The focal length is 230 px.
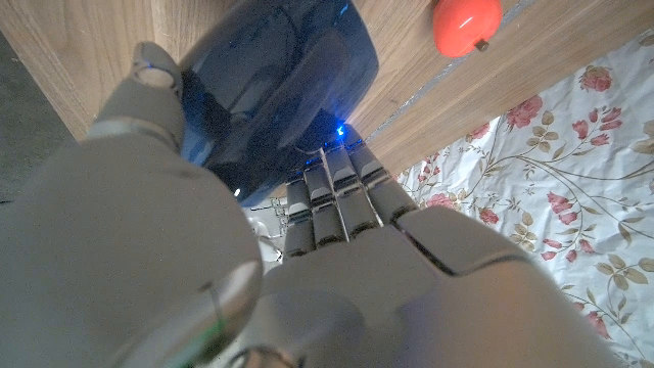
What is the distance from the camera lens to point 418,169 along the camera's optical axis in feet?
2.261

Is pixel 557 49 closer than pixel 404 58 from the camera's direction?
No

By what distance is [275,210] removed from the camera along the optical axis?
50.8cm

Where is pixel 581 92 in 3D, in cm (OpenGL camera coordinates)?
(45.2, 15.4, -39.8)

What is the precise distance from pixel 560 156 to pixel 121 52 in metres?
0.666

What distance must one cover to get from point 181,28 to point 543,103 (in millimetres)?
607

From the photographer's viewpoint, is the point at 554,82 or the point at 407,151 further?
the point at 407,151

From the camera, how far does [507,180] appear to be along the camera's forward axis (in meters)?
0.495

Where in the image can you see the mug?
(276, 92)

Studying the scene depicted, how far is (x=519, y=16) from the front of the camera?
280 mm

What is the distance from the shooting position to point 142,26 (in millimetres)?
208

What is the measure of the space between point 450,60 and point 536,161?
0.294m

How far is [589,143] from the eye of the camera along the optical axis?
38.7 centimetres

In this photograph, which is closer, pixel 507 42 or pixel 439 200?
pixel 507 42

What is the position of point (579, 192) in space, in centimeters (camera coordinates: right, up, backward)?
(44.9, -0.6, -39.8)

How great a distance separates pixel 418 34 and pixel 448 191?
44.7 cm

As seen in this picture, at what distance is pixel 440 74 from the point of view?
34.7 cm

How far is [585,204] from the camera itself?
0.393 metres
